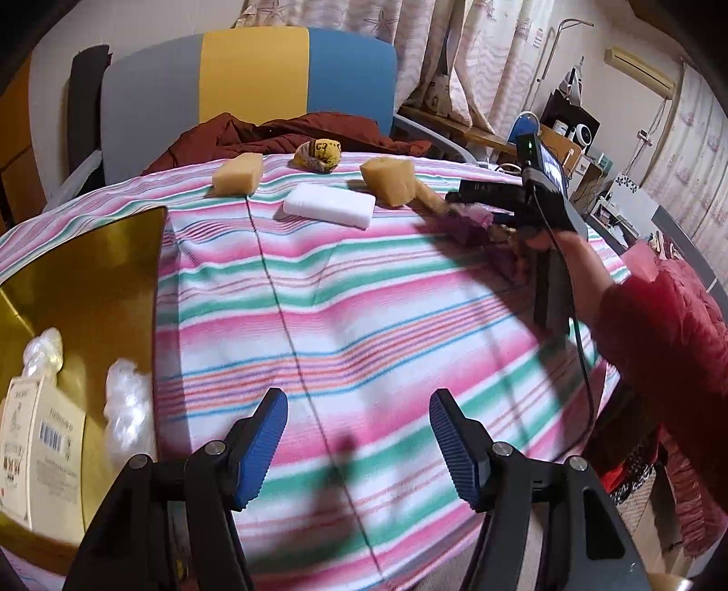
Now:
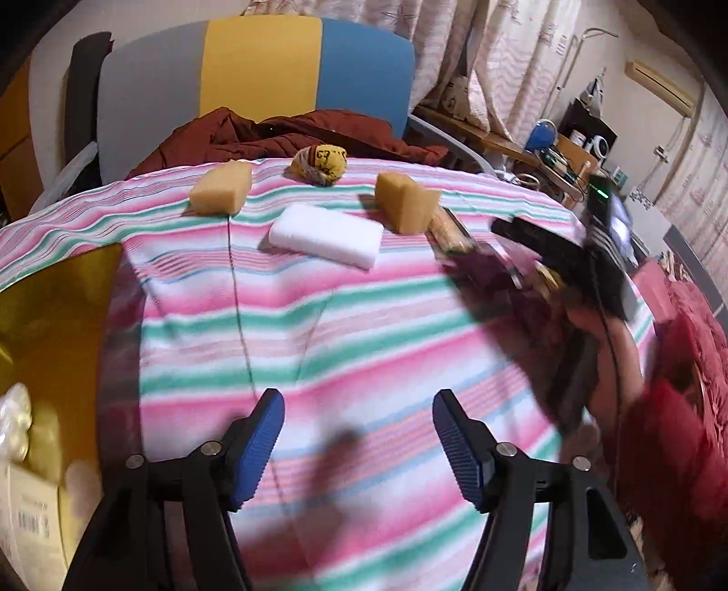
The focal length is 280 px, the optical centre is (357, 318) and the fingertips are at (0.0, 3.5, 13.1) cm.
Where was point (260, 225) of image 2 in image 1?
[273, 202]
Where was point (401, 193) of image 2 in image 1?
[388, 173]
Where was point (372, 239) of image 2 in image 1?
[367, 206]
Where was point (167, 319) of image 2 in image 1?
[202, 267]
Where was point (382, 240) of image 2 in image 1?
[375, 209]
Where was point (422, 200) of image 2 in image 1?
[406, 178]
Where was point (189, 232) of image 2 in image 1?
[213, 208]
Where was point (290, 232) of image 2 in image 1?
[301, 202]
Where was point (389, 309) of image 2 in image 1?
[384, 255]
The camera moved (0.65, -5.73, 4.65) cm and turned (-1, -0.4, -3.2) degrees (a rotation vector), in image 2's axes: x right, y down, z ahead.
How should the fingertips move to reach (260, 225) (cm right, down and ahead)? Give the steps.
Same point in image 1: (273, 202)
Lens distortion: too large to triangulate
Depth by eye ≈ 26.3 cm
Right of the camera ≈ -9.9 cm
Down from the camera ≈ -9.4 cm
From the fingertips = (right, down, depth) - fingertips = (-9.9, -9.4, 26.3) - (0.0, 3.5, 13.1) = (-9.9, -12.9, 13.2) cm
Would closing now pinch that exact spot? no
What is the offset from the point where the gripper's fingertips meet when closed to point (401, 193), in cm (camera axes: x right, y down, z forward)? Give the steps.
Same point in image 1: (388, 173)
Lens distortion: too large to triangulate
Depth by eye ≈ 26.6 cm
Right of the camera ≈ 4.6 cm
Down from the camera ≈ -12.9 cm
From the fingertips = (right, down, depth) - fingertips = (4.6, -12.9, 26.6) - (0.0, 3.5, 13.1) = (4.6, -16.4, 13.5) cm
Would closing now pinch that exact spot? no
